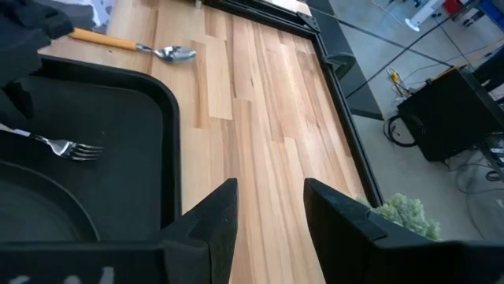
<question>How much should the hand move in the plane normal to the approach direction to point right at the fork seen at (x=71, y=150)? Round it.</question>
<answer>To center the fork seen at (x=71, y=150) on the tool axis, the gripper moves 23 centimeters to the left and 6 centimeters down.</answer>
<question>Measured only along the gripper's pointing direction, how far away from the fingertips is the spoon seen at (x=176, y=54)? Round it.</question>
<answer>Measured along the approach axis, the fingertips are short of the spoon seen at (x=176, y=54) by 39 centimeters.</answer>
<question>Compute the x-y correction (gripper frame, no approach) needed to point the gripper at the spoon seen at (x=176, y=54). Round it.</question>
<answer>The sideways and vertical offset from the gripper's axis to the spoon seen at (x=176, y=54) is 14 centimeters to the left and 4 centimeters up.</answer>
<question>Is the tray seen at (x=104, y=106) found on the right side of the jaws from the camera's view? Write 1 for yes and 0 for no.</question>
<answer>0</answer>
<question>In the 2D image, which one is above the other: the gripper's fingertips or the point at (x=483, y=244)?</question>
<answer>The gripper's fingertips appear above the point at (x=483, y=244) in the 2D image.</answer>
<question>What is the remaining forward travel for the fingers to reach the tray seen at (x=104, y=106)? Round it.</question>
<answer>The gripper's remaining advance to be level with the tray seen at (x=104, y=106) is 25 centimeters.</answer>
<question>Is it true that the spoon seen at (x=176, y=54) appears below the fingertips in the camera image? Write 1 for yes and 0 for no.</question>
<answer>0.</answer>
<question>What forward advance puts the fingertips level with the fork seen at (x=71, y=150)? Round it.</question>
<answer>Measured along the approach axis, the fingertips are short of the fork seen at (x=71, y=150) by 19 centimeters.</answer>
